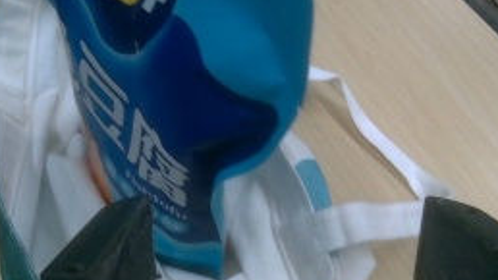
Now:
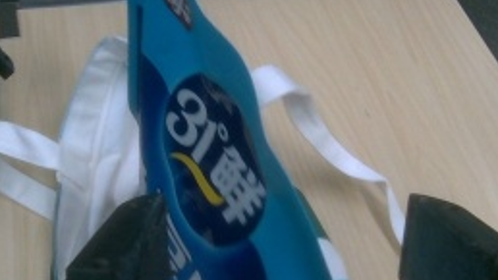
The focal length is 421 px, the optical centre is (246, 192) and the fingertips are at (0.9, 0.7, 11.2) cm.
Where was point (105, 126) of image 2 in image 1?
[36, 61]
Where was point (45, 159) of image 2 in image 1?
out of view
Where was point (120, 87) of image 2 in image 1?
[46, 19]
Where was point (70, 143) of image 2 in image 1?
out of view
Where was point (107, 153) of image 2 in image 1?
[42, 88]
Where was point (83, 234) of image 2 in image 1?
[27, 166]
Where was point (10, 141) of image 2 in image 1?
out of view
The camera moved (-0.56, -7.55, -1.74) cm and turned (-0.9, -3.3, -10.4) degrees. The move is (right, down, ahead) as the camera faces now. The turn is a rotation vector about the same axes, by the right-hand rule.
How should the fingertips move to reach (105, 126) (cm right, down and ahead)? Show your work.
In image 1: (36, 61)
Lens distortion: small
Corrected for the turn = (36, 61) rotated by (0.9, 3.3, 10.4) degrees = (91, 24)
Disparity in y = 24 - 126 = -102 px
Pixels from centre = 24 - 192 = -168 px
Depth = (focal length * move down - pixels from centre * move ahead) / disparity = (421 * (-7.55) - (-168) * (-1.74)) / (-102) = (-3178.55 - 292.32) / (-102) = -3470.87 / (-102) = 34.0 cm
Right of the camera = (x - centre x) * depth / focal length = (105 - 246) * 34.0 / 421 = -11.4 cm
Down from the camera = (y - centre y) * depth / focal length = (126 - 192) * 34.0 / 421 = -5.3 cm
From the fingertips = (right, down, depth) - fingertips = (-11.4, -5.3, 34.0) - (0.9, 0.7, 11.2) = (-12.3, -6.0, 22.8) cm
Between the fingers? no
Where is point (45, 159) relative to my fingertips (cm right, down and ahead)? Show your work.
In image 1: out of view, so can't triangulate
Depth by eye ~ 29.5 cm
Right of the camera = (x - centre x) * depth / focal length = (45 - 246) * 29.5 / 421 = -14.1 cm
Down from the camera = (y - centre y) * depth / focal length = (159 - 192) * 29.5 / 421 = -2.3 cm
From the fingertips = (right, down, depth) - fingertips = (-14.1, -2.3, 29.5) - (0.9, 0.7, 11.2) = (-15.0, -3.0, 18.3) cm
Between the fingers? no
